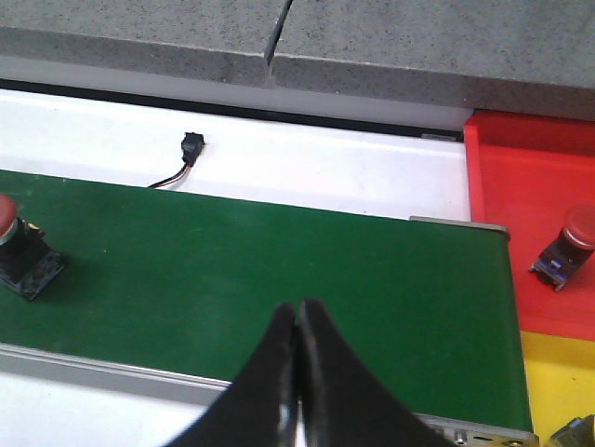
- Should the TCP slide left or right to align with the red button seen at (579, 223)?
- right
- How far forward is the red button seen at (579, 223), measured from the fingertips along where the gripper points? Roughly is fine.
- approximately 24 cm
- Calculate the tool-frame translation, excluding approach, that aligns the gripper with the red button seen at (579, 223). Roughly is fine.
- right 22 cm, then down 6 cm
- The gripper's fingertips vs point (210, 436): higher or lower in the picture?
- higher
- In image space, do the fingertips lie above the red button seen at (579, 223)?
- no
